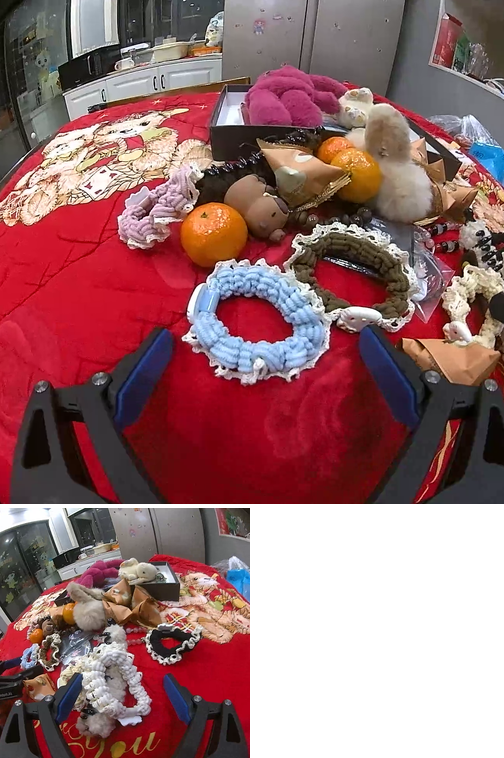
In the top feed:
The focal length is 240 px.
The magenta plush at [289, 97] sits 22.2 cm from the camera.
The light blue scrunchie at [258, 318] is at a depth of 12.0 cm.
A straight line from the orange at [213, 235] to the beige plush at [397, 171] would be 13.7 cm long.
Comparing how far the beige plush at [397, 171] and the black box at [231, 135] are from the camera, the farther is the black box.
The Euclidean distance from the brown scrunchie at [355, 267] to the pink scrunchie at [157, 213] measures 12.2 cm.
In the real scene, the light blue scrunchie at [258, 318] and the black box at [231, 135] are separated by 16.2 cm, point to point.
